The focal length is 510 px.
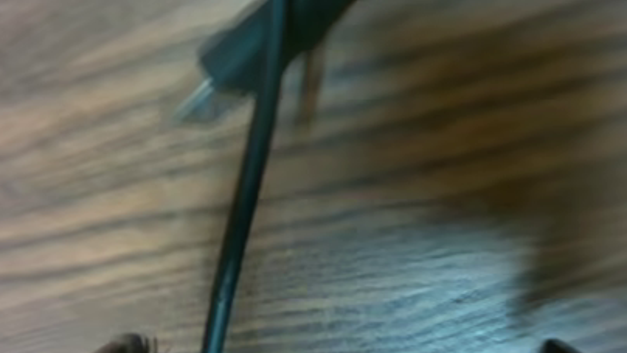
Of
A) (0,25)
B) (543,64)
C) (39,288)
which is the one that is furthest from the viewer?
(39,288)

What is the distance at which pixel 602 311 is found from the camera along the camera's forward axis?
10.6 centimetres

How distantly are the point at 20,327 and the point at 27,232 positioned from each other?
30mm

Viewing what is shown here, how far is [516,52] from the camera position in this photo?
0.311 feet

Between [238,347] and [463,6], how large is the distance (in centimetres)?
9.7

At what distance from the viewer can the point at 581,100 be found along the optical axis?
0.310ft

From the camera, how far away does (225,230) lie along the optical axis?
0.121m

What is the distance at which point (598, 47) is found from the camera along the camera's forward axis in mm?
91

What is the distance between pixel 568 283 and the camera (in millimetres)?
106

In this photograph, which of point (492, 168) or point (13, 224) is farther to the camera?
point (13, 224)

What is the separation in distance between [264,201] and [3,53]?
6.9 cm

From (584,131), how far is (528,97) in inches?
0.52

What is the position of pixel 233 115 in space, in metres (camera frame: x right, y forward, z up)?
(-0.017, 0.112, 0.013)

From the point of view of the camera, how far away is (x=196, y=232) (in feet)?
0.404

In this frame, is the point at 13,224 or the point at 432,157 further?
the point at 13,224

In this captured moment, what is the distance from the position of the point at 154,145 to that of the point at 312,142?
0.123 feet

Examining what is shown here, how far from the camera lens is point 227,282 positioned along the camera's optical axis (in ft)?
0.393

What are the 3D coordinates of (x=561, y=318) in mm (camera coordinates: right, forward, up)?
(56, 109, -32)

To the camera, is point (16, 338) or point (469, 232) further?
point (16, 338)

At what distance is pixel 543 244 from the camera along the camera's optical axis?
0.105 metres

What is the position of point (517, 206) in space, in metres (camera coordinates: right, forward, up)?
(0.043, 0.103, -0.006)

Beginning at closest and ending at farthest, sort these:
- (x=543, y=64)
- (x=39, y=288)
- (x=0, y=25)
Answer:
(x=543, y=64), (x=0, y=25), (x=39, y=288)

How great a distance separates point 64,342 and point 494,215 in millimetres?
120
